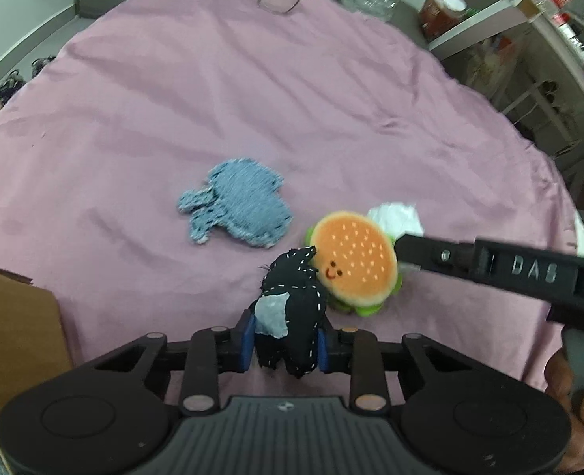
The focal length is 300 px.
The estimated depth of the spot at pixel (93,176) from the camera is 157 millimetres.
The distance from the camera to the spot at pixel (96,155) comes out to 162 millimetres.
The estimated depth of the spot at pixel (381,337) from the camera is 175 millimetres.
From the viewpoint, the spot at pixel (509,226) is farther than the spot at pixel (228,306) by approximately 108 millimetres.
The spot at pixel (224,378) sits 143 millimetres from the camera.
